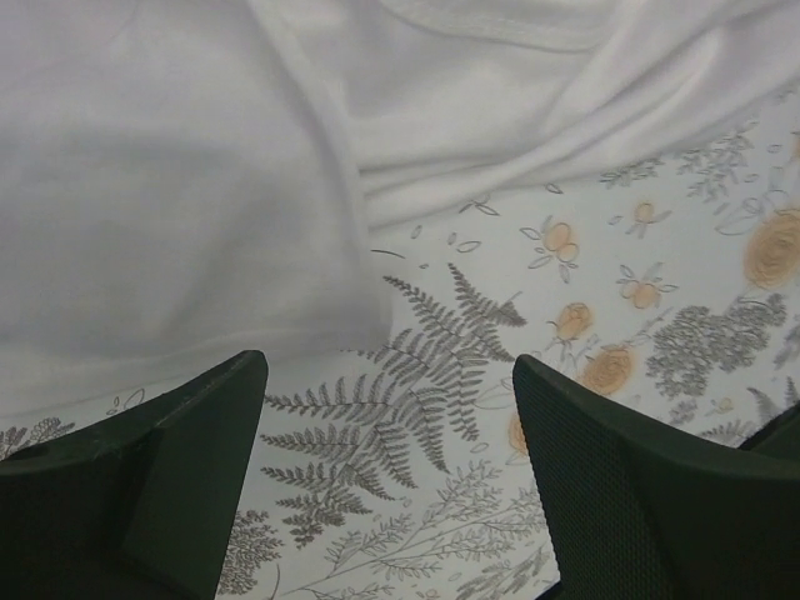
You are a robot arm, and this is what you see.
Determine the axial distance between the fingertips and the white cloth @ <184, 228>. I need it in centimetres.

5

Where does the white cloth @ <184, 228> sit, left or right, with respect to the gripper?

left

